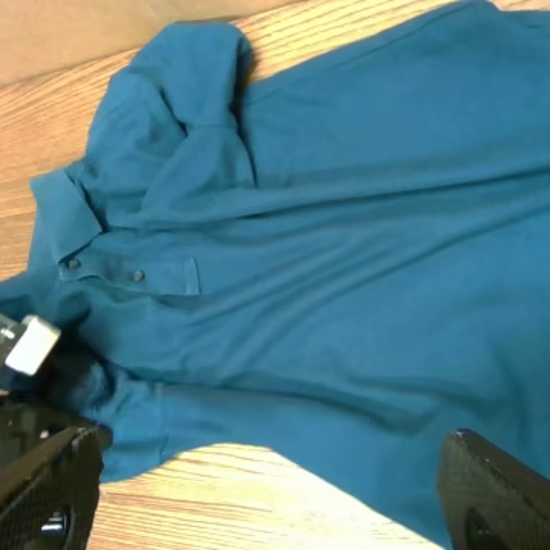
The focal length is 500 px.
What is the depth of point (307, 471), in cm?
39.3
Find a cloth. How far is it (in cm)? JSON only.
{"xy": [402, 245], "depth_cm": 39.1}
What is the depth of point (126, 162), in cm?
45.7
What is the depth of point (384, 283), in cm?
39.2
